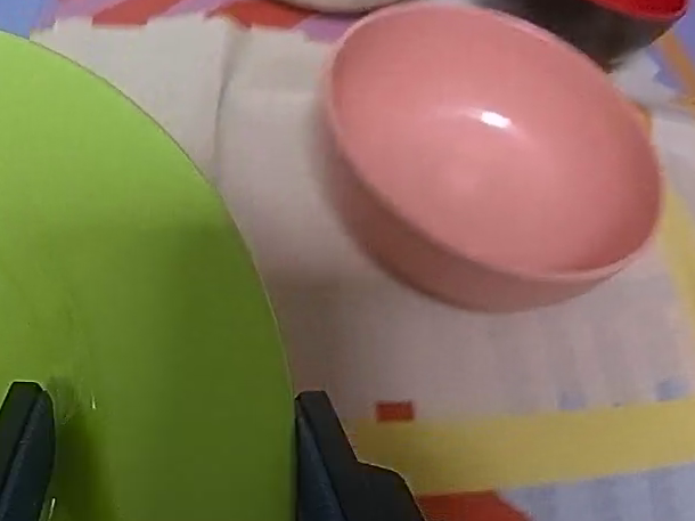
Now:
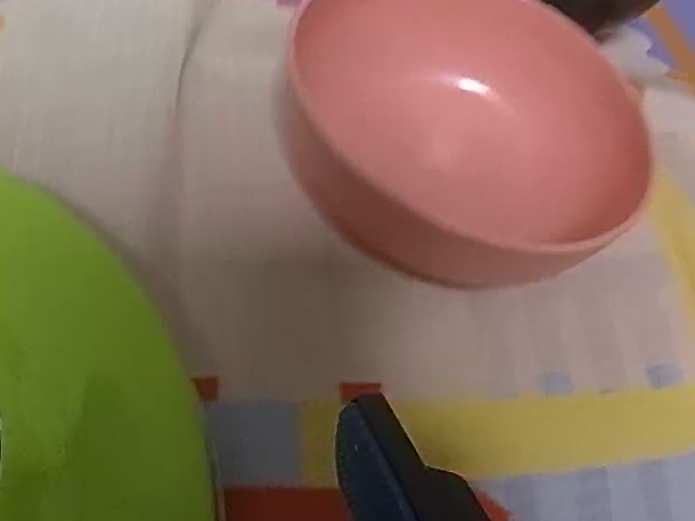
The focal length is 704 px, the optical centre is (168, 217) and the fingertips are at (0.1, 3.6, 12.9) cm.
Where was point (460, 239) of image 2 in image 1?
[483, 267]
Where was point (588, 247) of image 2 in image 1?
[602, 273]
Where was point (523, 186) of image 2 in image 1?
[540, 214]
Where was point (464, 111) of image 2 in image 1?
[485, 144]
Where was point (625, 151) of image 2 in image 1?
[635, 178]
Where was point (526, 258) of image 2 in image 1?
[545, 283]
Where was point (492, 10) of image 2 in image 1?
[510, 47]
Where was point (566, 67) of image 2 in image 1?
[579, 99]
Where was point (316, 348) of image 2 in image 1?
[350, 370]
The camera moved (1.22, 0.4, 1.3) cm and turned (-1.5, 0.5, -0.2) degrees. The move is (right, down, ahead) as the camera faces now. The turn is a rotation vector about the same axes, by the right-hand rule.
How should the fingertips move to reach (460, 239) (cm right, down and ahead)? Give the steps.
Match in image 1: (483, 267)
Lens distortion: too large to triangulate
Depth by eye ≈ 17.0 cm
Right of the camera ≈ 7.5 cm
Down from the camera ≈ 0.6 cm
Offset = (right, down, depth) - fingertips = (7.5, 0.6, 17.0) - (0.1, 3.6, 12.9) = (7.4, -3.0, 4.1) cm
Between the fingers? no
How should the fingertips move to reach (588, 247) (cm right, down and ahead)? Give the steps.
Match in image 1: (602, 273)
Lens distortion: too large to triangulate
Depth by eye ≈ 16.5 cm
Right of the camera ≈ 11.3 cm
Down from the camera ≈ 0.8 cm
Offset = (right, down, depth) - fingertips = (11.3, 0.8, 16.5) - (0.1, 3.6, 12.9) = (11.2, -2.8, 3.6) cm
Between the fingers? no
